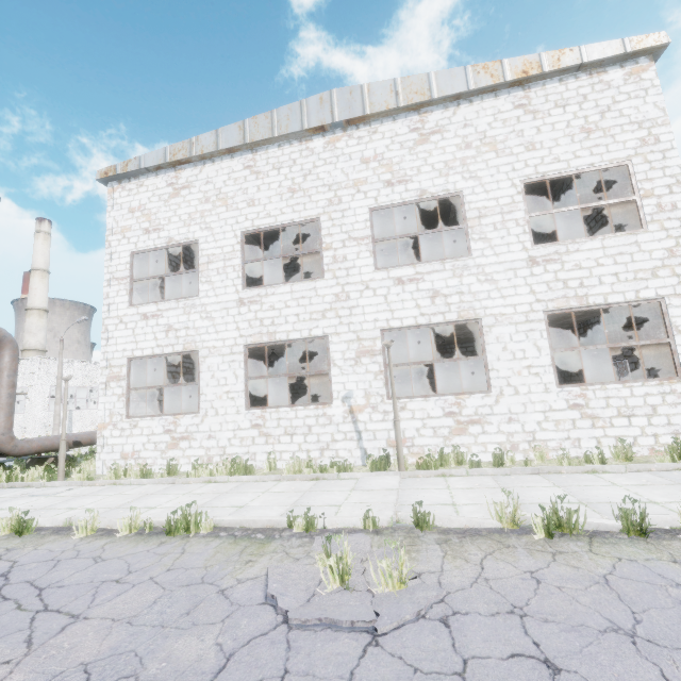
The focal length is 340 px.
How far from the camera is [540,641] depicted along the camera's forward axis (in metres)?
2.63

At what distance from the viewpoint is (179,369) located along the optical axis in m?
15.9

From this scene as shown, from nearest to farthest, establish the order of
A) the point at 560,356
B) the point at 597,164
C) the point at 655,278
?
1. the point at 655,278
2. the point at 597,164
3. the point at 560,356

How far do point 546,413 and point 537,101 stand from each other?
9251mm

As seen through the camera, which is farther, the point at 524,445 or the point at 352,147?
the point at 352,147

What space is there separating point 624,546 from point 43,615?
6.41 meters

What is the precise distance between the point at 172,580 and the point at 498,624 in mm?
3515

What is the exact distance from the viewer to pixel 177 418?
37.0 ft

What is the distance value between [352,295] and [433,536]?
7.30 m

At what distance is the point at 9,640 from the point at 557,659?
15.3ft

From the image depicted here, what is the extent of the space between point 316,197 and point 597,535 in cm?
1094

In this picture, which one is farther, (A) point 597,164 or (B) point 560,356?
(B) point 560,356

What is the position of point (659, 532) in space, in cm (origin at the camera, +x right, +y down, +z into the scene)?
(401, 242, 429)

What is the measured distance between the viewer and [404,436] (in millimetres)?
9680

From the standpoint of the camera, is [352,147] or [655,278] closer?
[655,278]

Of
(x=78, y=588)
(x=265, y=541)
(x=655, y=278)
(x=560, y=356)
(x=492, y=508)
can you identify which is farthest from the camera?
(x=560, y=356)

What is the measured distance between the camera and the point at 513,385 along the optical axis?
9.28m

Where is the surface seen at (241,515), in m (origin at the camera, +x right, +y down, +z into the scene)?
(-1.76, 3.10, 6.04)

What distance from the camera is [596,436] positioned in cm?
870

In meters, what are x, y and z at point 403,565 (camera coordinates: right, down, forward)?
(0.65, 2.31, 3.50)

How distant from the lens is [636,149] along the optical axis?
950 cm

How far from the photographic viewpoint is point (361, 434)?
9945mm

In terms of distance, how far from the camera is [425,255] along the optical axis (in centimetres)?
1980
